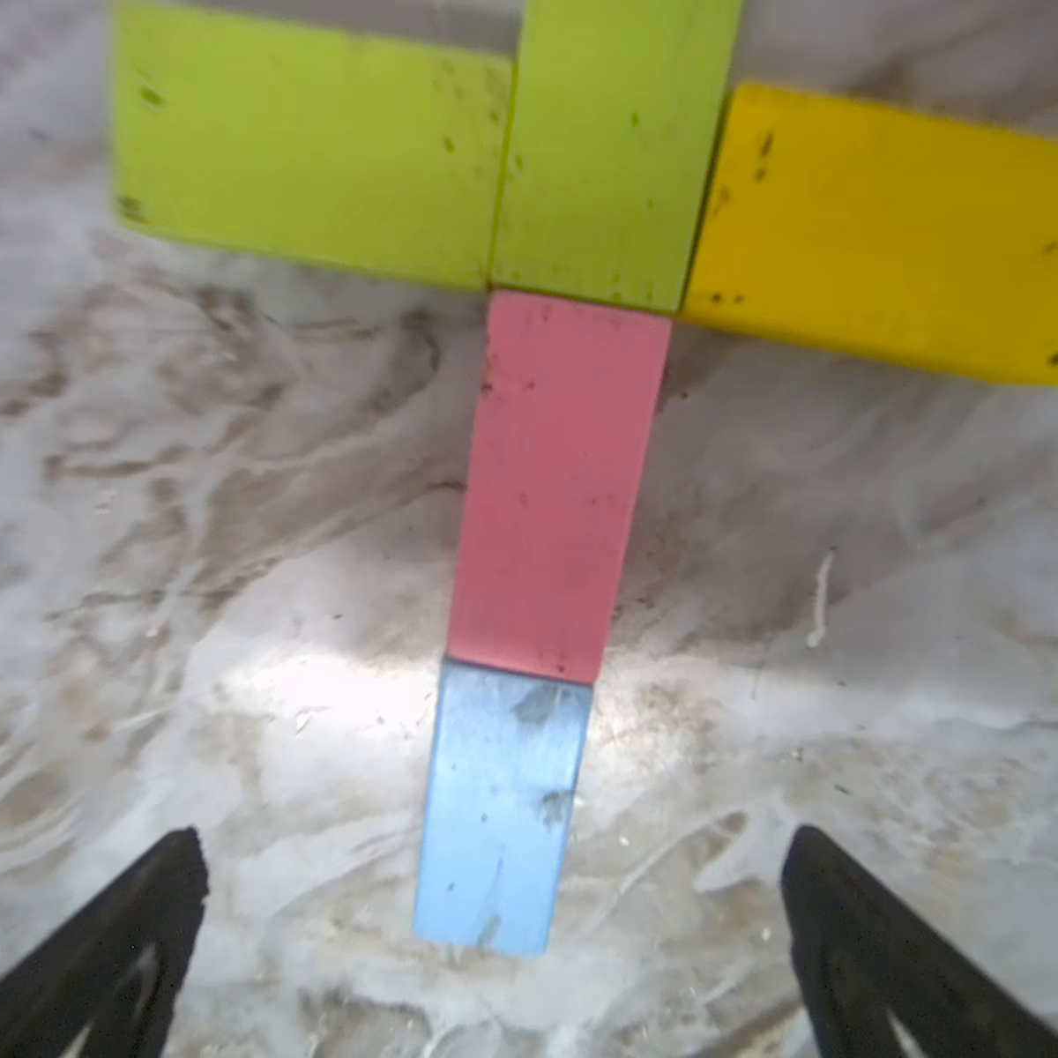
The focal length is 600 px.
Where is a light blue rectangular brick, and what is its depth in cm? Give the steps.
Pixel: (510, 721)
Endpoints: (427, 797), (568, 823)
Apparent span = sqrt((568 - 427)**2 + (823 - 797)**2) = 143 px
Physical span ~ 2.8 cm
Depth = focal length * physical span / apparent span = 600 * 2.8 / 143 = 11.7 cm
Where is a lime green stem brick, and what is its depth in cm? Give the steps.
Pixel: (310, 145)
Endpoints: (113, 113), (500, 175)
Apparent span = sqrt((500 - 113)**2 + (175 - 113)**2) = 392 px
Physical span ~ 5.9 cm
Depth = focal length * physical span / apparent span = 600 * 5.9 / 392 = 9.0 cm
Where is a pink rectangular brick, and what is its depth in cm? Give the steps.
Pixel: (575, 358)
Endpoints: (519, 672), (583, 303)
Apparent span = sqrt((583 - 519)**2 + (672 - 303)**2) = 375 px
Physical span ~ 6.0 cm
Depth = focal length * physical span / apparent span = 600 * 6.0 / 375 = 9.6 cm
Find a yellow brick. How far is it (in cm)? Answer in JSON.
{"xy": [916, 240], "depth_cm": 8.6}
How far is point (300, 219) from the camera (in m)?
0.09
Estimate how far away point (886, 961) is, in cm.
7.2
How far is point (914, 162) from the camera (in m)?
0.08
